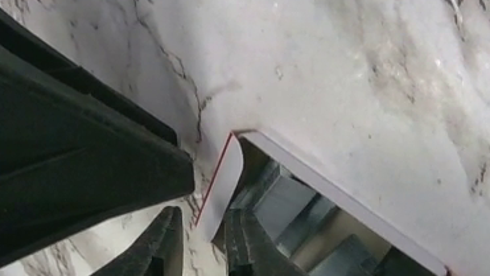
Distance from the claw tips to the marble at (415, 4) is estimated at 78 millimetres.
